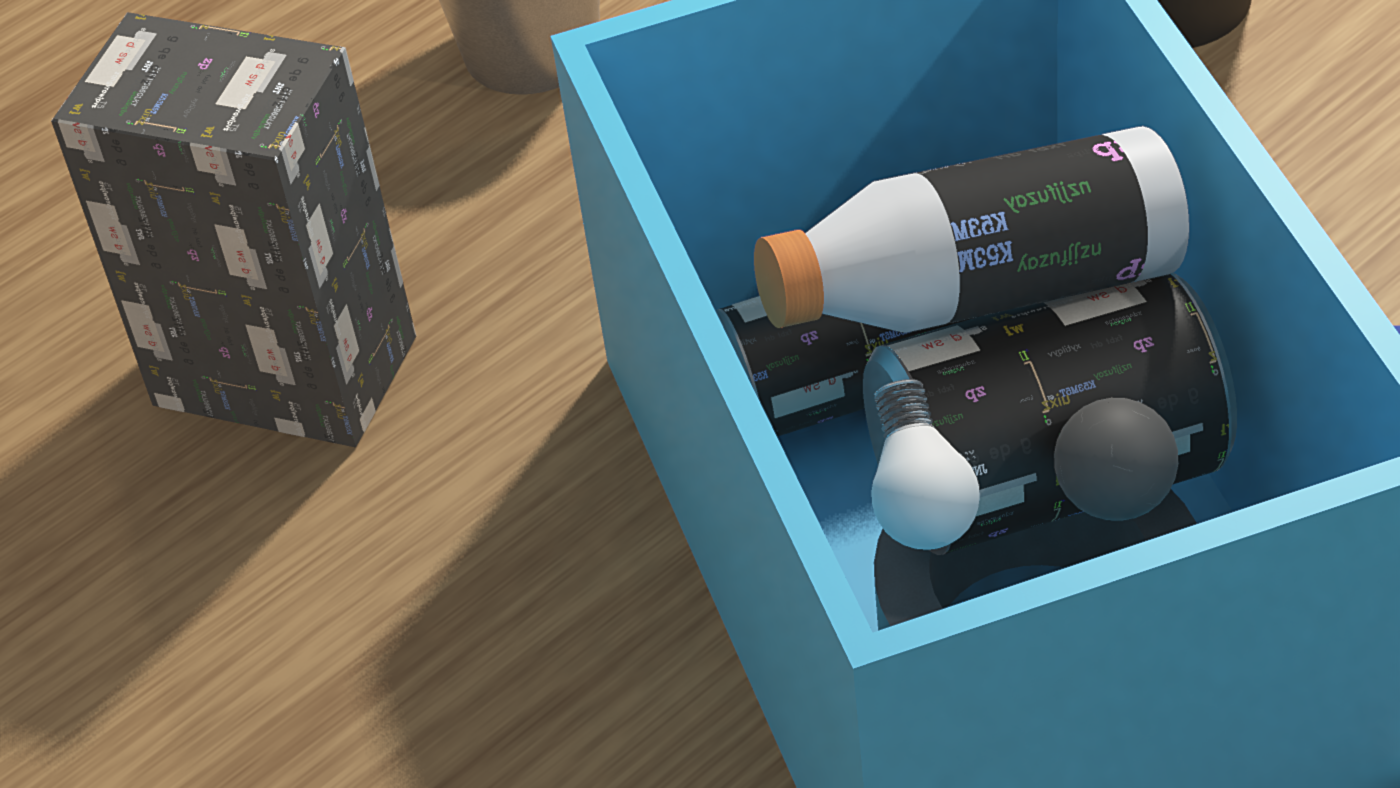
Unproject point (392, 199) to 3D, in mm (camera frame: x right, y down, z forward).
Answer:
(-131, -83, 1194)

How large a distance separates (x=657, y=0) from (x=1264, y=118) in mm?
278

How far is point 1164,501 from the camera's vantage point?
3.215 feet

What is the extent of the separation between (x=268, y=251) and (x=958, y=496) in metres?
0.289

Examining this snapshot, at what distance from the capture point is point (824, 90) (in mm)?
1043

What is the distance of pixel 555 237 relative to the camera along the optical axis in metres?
1.170

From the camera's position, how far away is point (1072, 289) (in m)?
0.931

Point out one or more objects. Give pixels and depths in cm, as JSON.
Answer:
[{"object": "bulb", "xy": [919, 473], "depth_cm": 88.8}, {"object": "ball", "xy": [1116, 459], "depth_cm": 89.1}]

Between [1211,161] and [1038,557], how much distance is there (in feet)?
0.544

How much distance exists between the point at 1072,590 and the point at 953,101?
0.310 m

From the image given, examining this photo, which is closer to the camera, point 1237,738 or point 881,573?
point 1237,738

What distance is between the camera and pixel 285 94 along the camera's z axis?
1.008 m

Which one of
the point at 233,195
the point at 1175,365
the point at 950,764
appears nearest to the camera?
the point at 950,764

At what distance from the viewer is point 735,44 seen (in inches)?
39.86

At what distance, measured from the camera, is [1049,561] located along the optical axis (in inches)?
40.33

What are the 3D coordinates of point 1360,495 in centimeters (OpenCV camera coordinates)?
(19.3, 3.0, 82.2)

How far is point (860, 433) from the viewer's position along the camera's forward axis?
107.8cm

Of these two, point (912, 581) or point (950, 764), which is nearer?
point (950, 764)
